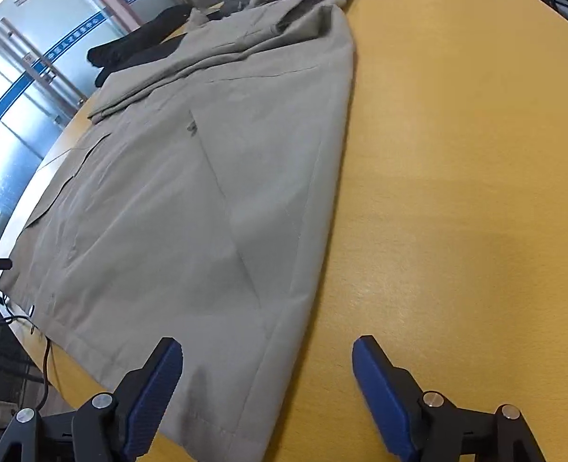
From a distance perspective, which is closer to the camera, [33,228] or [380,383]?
[380,383]

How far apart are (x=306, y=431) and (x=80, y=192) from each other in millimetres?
389

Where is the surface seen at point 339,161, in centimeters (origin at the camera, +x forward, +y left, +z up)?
(18.3, -3.6, 4.5)

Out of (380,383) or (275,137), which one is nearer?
(380,383)

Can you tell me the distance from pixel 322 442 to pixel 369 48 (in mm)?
340

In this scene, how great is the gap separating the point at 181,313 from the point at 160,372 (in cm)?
7.8

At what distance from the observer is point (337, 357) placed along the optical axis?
12.4 cm

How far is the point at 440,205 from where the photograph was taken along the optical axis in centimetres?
14.5

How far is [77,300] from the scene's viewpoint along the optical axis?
0.683 ft

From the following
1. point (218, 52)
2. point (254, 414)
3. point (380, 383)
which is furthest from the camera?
point (218, 52)

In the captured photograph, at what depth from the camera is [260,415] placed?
0.373 ft

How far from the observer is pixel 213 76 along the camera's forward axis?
0.347 meters

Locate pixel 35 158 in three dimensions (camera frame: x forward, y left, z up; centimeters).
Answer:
(151.7, 180.8, 60.8)

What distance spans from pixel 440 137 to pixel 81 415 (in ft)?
0.751

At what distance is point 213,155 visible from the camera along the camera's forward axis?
23.4cm

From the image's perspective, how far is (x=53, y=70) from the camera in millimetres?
1427

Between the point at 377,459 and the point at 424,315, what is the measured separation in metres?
0.069

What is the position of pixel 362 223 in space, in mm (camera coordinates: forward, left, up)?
(156, -43, 5)

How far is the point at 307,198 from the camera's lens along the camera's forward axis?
0.569 feet

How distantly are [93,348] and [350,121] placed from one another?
260 millimetres

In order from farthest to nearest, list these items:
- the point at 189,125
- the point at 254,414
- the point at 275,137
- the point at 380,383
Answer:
the point at 189,125 → the point at 275,137 → the point at 254,414 → the point at 380,383

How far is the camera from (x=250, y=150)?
0.219 meters

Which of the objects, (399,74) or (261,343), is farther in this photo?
(399,74)
